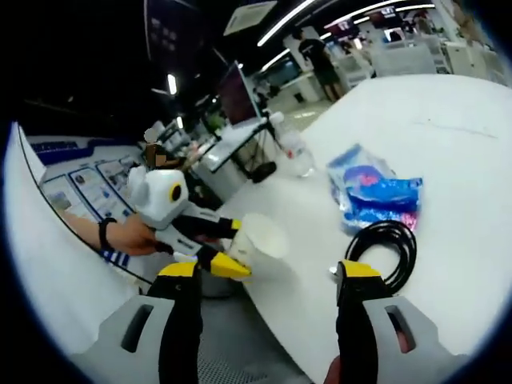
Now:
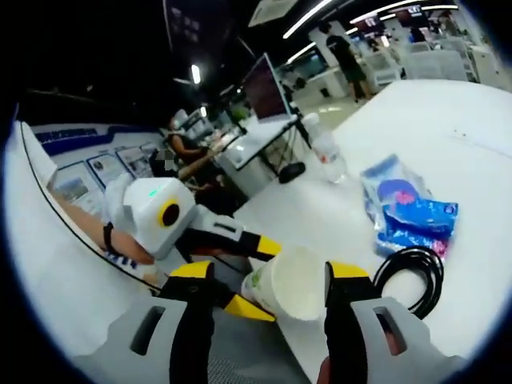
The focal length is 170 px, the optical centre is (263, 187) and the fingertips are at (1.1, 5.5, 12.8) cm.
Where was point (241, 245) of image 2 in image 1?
[220, 225]
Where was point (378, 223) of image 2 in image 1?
[342, 204]
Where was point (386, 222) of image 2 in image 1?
[350, 203]
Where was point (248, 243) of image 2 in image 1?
[225, 224]
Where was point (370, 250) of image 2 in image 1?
[339, 230]
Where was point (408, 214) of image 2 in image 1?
[372, 192]
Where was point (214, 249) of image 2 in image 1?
[200, 234]
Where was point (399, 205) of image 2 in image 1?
[363, 186]
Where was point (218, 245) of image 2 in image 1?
[203, 230]
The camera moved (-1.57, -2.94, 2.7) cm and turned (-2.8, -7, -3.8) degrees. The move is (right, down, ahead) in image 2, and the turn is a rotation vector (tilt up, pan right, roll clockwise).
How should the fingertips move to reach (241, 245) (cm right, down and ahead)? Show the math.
Same point in image 1: (220, 225)
Lens distortion: small
Corrected for the turn = (220, 225) rotated by (2.8, 7, 3.8) degrees = (240, 213)
Shift in y = 213 - 245 = -32 px
Pixels from centre = 213 - 187 = 26 px
Depth = (focal length * move down - pixels from centre * move ahead) / shift = (170 * (-2.94) - 26 * 2.7) / (-32) = (-499.8 - 70.2) / (-32) = -570 / (-32) = 17.8 cm
Right of the camera ~ -2.5 cm
Down from the camera ~ 6.3 cm
Offset = (right, down, depth) - fingertips = (-2.5, 6.3, 17.8) - (1.1, 5.5, 12.8) = (-3.6, 0.8, 5.0) cm
Between the fingers? no
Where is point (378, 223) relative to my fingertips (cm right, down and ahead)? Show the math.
Same point in image 1: (342, 204)
Lens distortion: too large to triangulate
Depth by eye ~ 21.3 cm
Right of the camera ~ 17.4 cm
Down from the camera ~ 5.5 cm
Offset = (right, down, depth) - fingertips = (17.4, 5.5, 21.3) - (1.1, 5.5, 12.8) = (16.3, 0.0, 8.5) cm
Between the fingers? no
